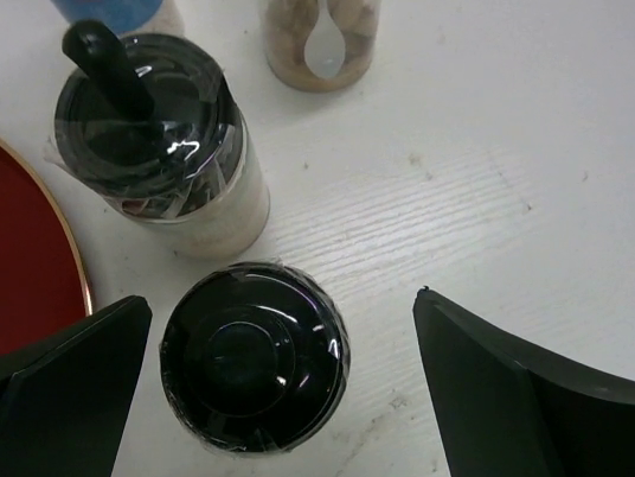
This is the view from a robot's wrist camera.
fingertip distance (the flat-capped shaker at <252, 360>) - 29 mm
